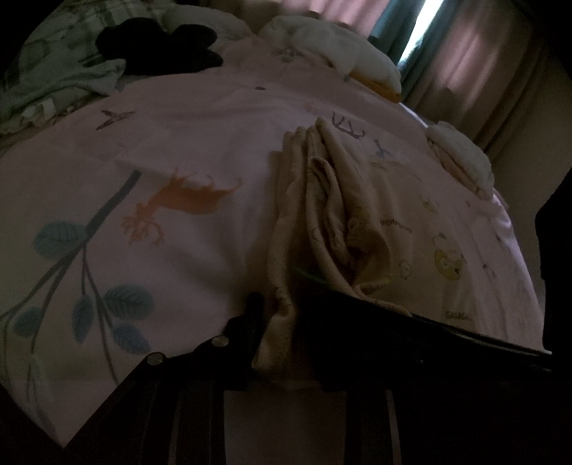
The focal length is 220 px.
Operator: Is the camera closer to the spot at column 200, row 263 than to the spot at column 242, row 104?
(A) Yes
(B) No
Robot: A
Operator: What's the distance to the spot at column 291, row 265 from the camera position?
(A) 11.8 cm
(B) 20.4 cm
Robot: A
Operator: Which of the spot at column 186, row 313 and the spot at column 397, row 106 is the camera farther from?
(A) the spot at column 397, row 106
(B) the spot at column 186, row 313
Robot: A
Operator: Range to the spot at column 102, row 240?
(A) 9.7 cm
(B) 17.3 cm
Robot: A
